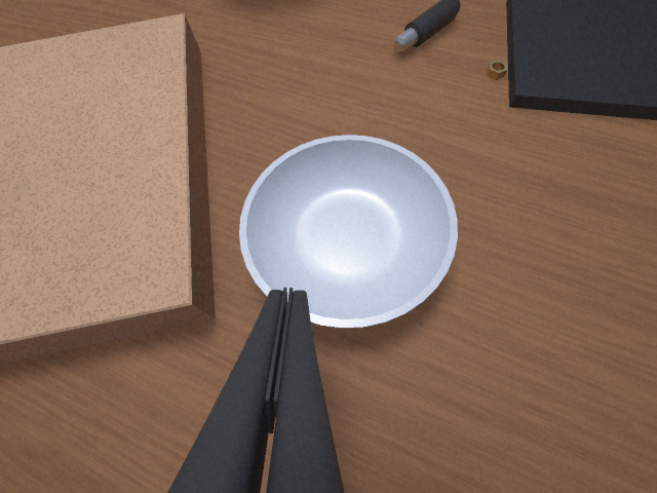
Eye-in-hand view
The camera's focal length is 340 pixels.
Could you say whether the plug or the bowl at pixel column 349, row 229 is closer to the end effector tips? Answer: the bowl
From fingertips to the nut, what's the distance? Answer: 7.2 inches
Distance, please: fingertips to point column 406, row 167. Answer: 3.5 inches
does the tile at pixel column 583, row 57 fall within 20 inches of gripper tips Answer: yes
Do I correct left or right to get aligned with the box at pixel column 103, row 188? Answer: left
Work out how far the box at pixel column 103, row 188 is from the camera's viewpoint. Answer: 6.0 inches
